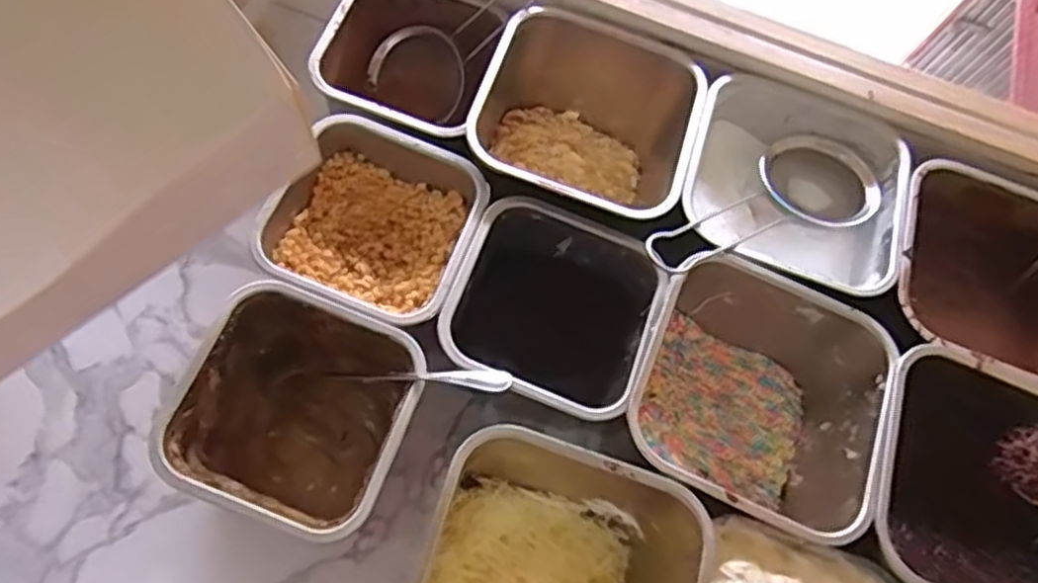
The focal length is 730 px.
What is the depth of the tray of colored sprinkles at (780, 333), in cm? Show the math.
Edge pixels: (643, 353), (879, 451)
Physical span ≈ 15.6 cm
Apparent span = sqrt((879 - 643)^2 + (451 - 353)^2) = 256 px
Distance = focal length * physical span / apparent span = 730 * 15.6 / 256 = 44.5 cm
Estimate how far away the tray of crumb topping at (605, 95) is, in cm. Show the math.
Edge pixels: (484, 75), (692, 149)
Physical span ≈ 15.3 cm
Apparent span = sqrt((692 - 484)^2 + (149 - 75)^2) = 221 px
Distance = focal length * physical span / apparent span = 730 * 15.3 / 221 = 50.5 cm
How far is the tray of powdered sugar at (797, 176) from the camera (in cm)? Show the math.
Edge pixels: (693, 146), (902, 220)
Physical span ≈ 14.8 cm
Apparent span = sqrt((902 - 693)^2 + (220 - 146)^2) = 222 px
Distance = focal length * physical span / apparent span = 730 * 14.8 / 222 = 48.7 cm
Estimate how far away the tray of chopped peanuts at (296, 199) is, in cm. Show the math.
Edge pixels: (265, 203), (452, 280)
Physical span ≈ 13.0 cm
Apparent span = sqrt((452 - 265)^2 + (280 - 203)^2) = 202 px
Distance = focal length * physical span / apparent span = 730 * 13.0 / 202 = 47.0 cm
